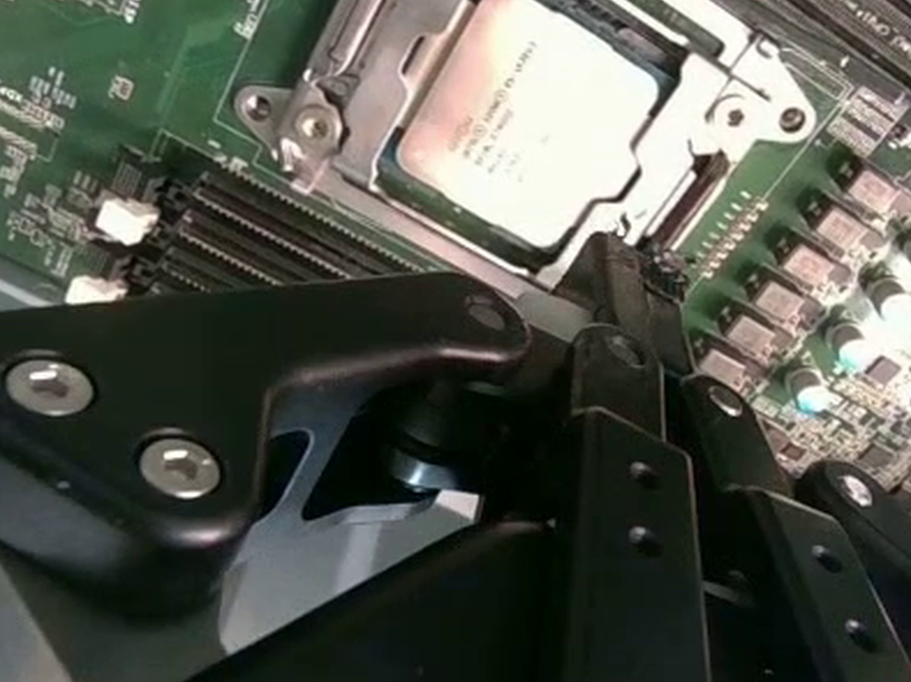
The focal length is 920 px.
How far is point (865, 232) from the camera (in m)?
0.200
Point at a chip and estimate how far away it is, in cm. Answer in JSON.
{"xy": [523, 109], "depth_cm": 17.9}
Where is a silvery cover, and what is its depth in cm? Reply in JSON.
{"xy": [727, 82], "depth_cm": 17.8}
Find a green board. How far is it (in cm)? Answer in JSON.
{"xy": [163, 3], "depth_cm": 17.6}
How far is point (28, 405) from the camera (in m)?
0.069
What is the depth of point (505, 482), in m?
0.111
